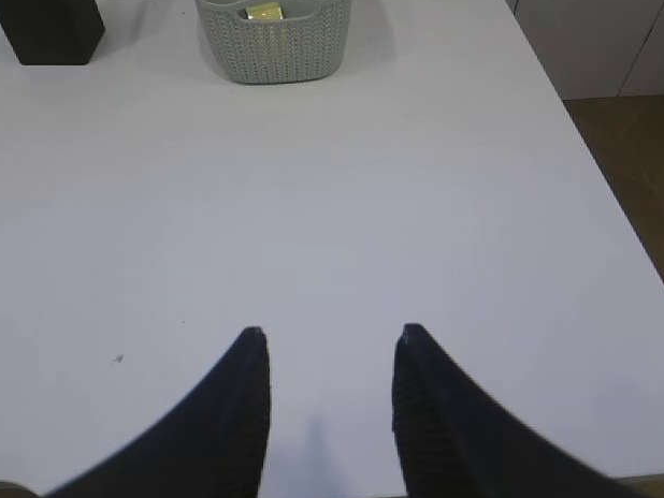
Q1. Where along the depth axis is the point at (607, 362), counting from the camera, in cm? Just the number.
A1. 35.1

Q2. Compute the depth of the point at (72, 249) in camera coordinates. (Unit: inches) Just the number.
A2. 16.2

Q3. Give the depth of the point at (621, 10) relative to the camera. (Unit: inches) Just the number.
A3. 54.7

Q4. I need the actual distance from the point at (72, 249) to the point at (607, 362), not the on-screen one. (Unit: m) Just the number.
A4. 0.393

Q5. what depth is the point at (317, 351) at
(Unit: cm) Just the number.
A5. 35.7

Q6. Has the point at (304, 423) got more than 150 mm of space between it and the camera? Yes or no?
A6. Yes

